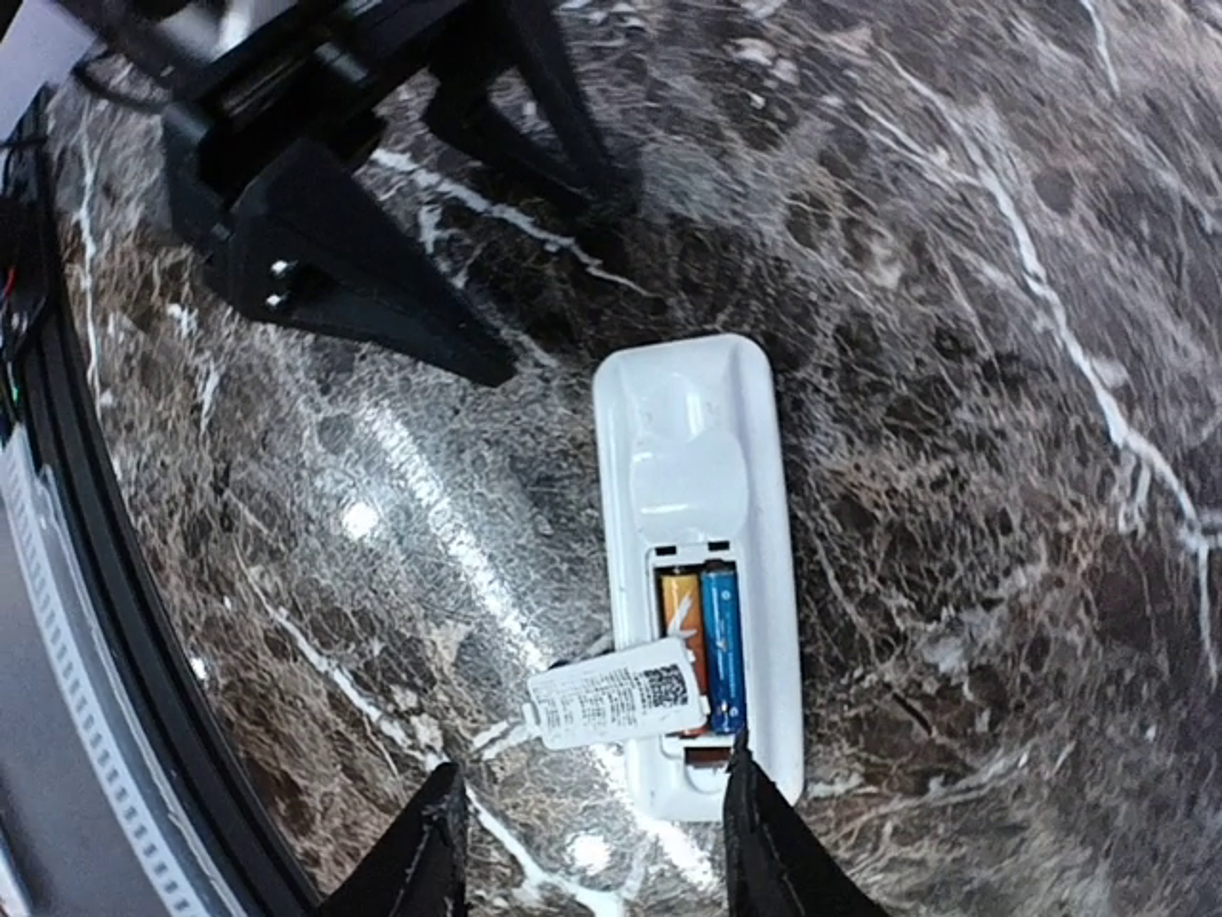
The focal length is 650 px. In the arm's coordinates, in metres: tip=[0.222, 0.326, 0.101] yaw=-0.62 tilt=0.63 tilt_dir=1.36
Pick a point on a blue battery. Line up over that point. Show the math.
Blue battery: pixel (718, 583)
Going straight down, the gripper lands at: (667, 698)
Gap right in the picture ≈ 0.013 m
Gap up in the picture ≈ 0.029 m
Picture right, in the arm's axes = (cos(yaw), sin(yaw)) = (cos(-0.62), sin(-0.62)) = (0.814, -0.581)
Picture up, in the arm's axes = (-sin(yaw), cos(yaw)) = (0.581, 0.814)
Move = gap right × picture right + gap up × picture up = 0.013 × (0.814, -0.581) + 0.029 × (0.581, 0.814) = (0.027, 0.016) m
Target = tip + move = (0.222, 0.326) + (0.027, 0.016) = (0.249, 0.342) m
Distance to move = √(0.027² + 0.016²) = 0.031 m
Lined up already (within 0.02 m)? 0.031 ≥ 0.02, so no
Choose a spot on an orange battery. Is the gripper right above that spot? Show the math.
Orange battery: pixel (680, 587)
Going straight down, the gripper lands at: (667, 698)
Gap right in the picture ≈ 0.002 m
Gap up in the picture ≈ 0.028 m
Picture right, in the arm's axes = (cos(yaw), sin(yaw)) = (cos(-0.62), sin(-0.62)) = (0.814, -0.581)
Picture up, in the arm's axes = (-sin(yaw), cos(yaw)) = (0.581, 0.814)
Move = gap right × picture right + gap up × picture up = 0.002 × (0.814, -0.581) + 0.028 × (0.581, 0.814) = (0.018, 0.022) m
Target = tip + move = (0.222, 0.326) + (0.018, 0.022) = (0.240, 0.348) m
Distance to move = √(0.018² + 0.022²) = 0.028 m
Lined up (within 0.02 m)? 0.028 ≥ 0.02, so no
